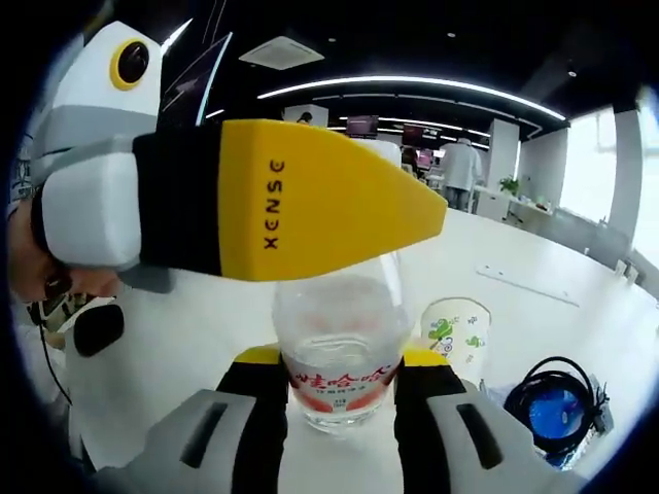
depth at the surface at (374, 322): 3 in
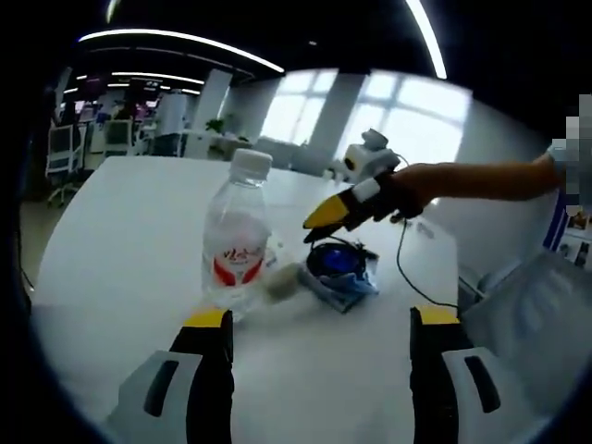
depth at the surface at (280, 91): 146 in
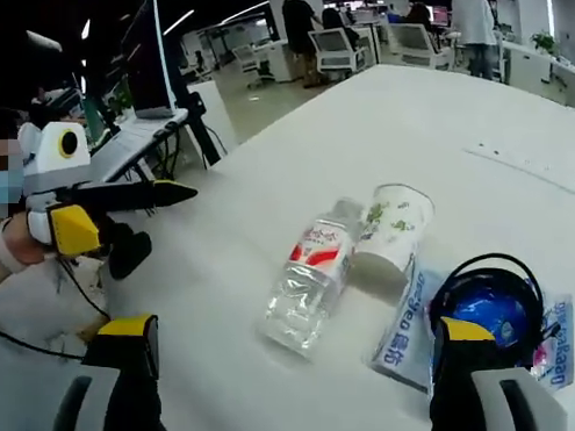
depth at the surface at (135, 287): 12 in
